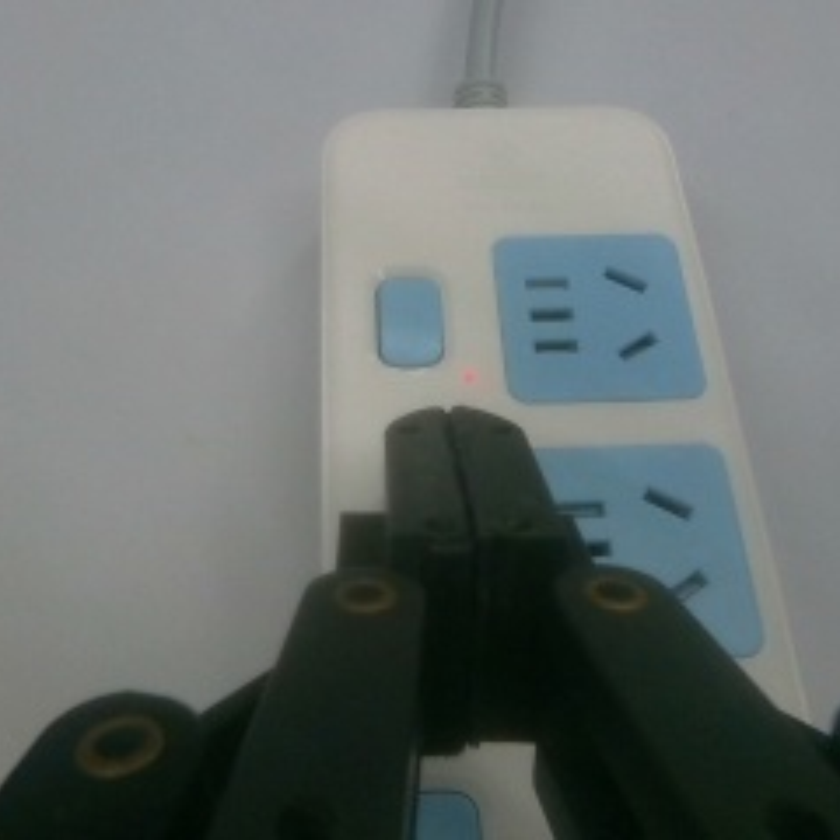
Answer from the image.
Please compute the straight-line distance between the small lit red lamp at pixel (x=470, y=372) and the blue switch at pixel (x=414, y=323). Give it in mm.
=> Roughly 14 mm
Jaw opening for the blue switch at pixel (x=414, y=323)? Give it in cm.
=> Roughly 1.1 cm
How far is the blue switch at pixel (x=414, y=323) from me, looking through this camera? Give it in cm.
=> Roughly 13.6 cm
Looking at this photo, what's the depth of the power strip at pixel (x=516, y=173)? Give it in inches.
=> Roughly 5.9 in
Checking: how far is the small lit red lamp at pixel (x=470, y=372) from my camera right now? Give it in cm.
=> Roughly 13.1 cm
